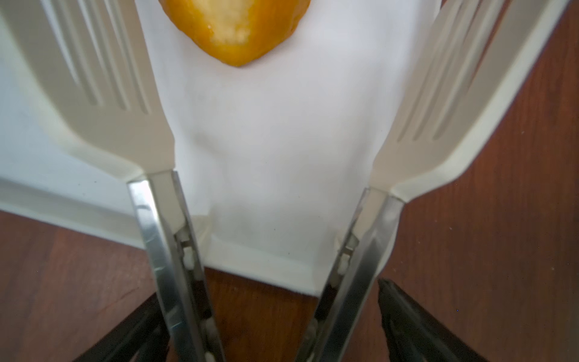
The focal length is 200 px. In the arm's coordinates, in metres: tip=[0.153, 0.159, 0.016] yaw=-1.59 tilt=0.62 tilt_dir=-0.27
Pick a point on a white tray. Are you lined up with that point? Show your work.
White tray: at (280, 126)
Going straight down, the gripper lands at: (279, 291)
Gap right in the picture: about 0.000 m
Gap up in the picture: about 0.078 m
Picture right, in the arm's axes = (cos(yaw), sin(yaw)) = (cos(-1.59), sin(-1.59)) = (-0.019, -1.000)
Picture up, in the arm's axes = (-sin(yaw), cos(yaw)) = (1.000, -0.019)
Move = gap right * picture right + gap up * picture up = 0.000 * (-0.019, -1.000) + 0.078 * (1.000, -0.019) = (0.078, -0.001) m
Target = tip + move = (0.153, 0.159) + (0.078, -0.001) = (0.231, 0.158) m
Length of the move = sqrt(0.078^2 + (-0.001)^2) = 0.078 m
Lined up (within 0.02 m)? 0.078 >= 0.02, so no
